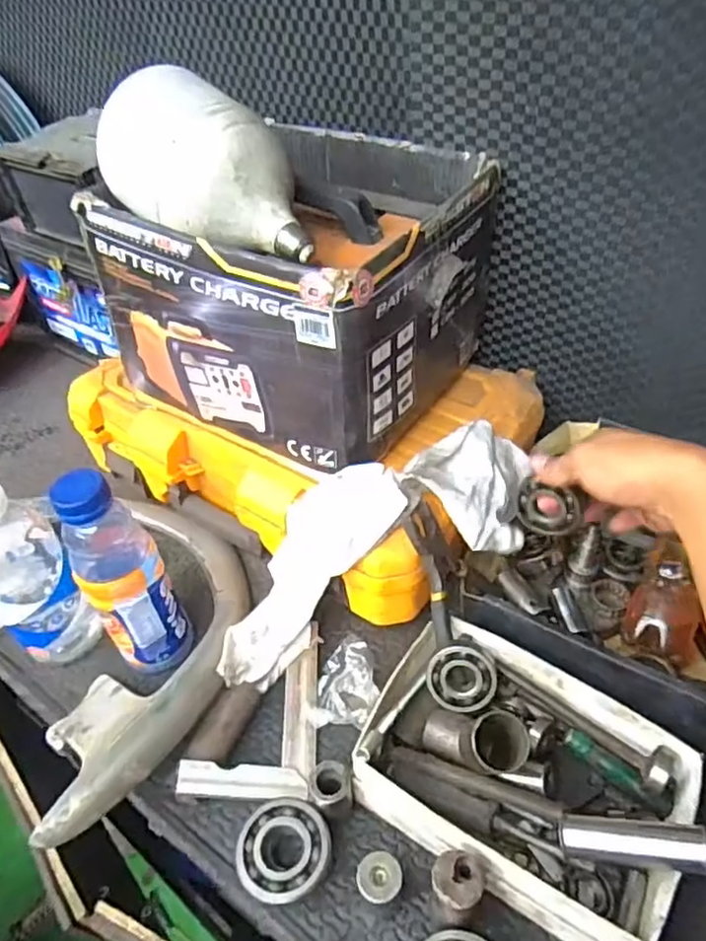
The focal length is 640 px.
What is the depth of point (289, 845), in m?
0.446
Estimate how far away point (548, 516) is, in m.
0.521
